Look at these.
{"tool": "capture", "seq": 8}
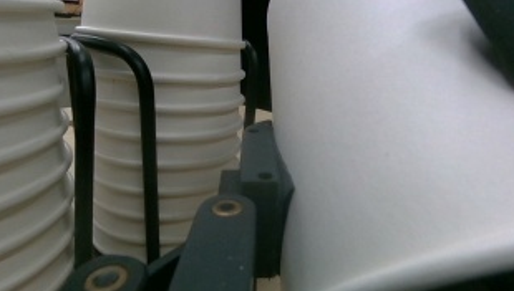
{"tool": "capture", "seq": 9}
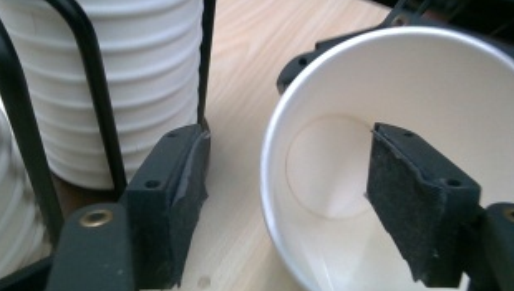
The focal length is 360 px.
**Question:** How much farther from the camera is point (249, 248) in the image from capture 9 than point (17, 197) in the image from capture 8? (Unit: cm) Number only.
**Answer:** 8.4

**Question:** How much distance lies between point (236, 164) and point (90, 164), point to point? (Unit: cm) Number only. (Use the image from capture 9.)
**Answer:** 9.0

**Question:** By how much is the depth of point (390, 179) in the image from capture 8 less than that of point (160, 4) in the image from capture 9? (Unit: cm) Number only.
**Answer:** 6.2

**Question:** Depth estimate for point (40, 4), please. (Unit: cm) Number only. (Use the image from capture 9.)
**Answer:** 11.0

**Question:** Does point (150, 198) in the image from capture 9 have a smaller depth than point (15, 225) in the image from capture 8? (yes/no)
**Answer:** Yes.

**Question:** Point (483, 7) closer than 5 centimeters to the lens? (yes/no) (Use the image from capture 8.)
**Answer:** No.

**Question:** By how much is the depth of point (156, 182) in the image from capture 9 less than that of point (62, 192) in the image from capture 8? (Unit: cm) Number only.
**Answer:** 5.9

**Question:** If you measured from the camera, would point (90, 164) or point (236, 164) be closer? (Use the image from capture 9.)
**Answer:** point (90, 164)

